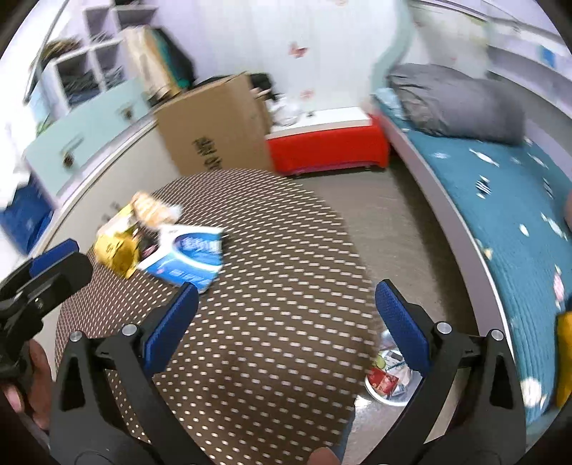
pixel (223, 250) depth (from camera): 0.266 m
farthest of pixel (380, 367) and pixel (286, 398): Pixel (380, 367)
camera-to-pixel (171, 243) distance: 0.269 m
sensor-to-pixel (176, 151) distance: 1.021 m
